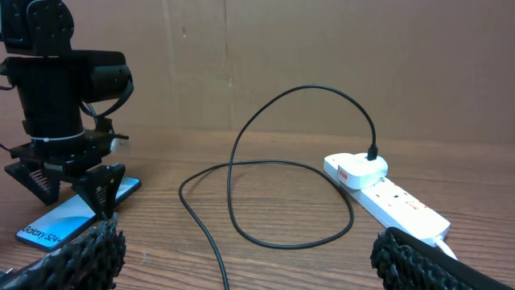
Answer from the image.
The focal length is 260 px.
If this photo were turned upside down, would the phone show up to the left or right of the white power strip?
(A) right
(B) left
A
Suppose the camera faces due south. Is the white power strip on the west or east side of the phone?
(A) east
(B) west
B
